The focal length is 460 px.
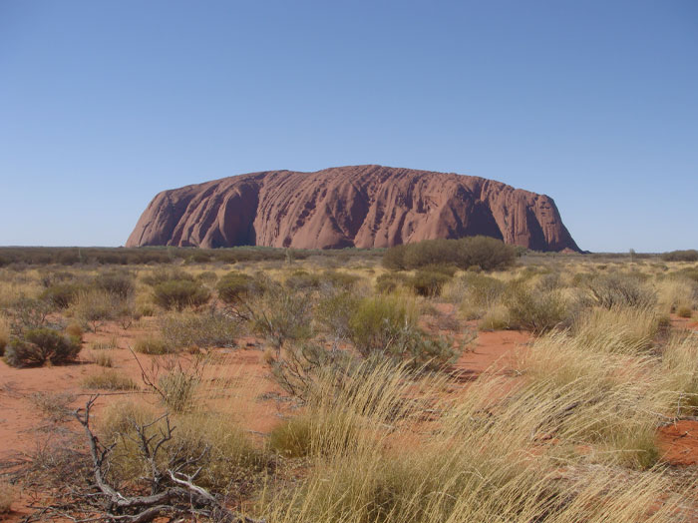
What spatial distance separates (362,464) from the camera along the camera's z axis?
2.23 metres

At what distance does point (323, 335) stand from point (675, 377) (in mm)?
4435

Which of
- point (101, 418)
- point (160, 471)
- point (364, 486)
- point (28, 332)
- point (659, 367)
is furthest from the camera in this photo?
point (28, 332)

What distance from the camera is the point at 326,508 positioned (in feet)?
6.82

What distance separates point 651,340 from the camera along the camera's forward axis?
6.34m

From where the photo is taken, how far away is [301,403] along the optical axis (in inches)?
166

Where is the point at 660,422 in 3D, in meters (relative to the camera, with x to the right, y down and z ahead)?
(2.52, 1.30, 3.71)

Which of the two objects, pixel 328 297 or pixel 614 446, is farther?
pixel 328 297

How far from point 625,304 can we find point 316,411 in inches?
278

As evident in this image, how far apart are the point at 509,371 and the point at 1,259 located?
33.7m

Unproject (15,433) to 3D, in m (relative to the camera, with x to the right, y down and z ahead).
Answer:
(-2.70, 1.39, 3.72)

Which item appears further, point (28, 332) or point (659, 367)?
point (28, 332)

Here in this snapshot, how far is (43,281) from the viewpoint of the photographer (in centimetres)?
1537

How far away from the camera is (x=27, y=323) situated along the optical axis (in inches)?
296

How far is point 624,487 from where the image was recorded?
2275mm

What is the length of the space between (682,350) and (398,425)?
340cm

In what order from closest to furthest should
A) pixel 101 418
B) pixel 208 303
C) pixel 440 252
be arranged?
1. pixel 101 418
2. pixel 208 303
3. pixel 440 252

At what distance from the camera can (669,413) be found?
397cm

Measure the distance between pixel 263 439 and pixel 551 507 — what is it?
1.98m

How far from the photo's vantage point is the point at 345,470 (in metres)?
2.26

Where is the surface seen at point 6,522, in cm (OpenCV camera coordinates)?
(-183, 140, 246)

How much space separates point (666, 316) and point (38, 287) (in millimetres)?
16474
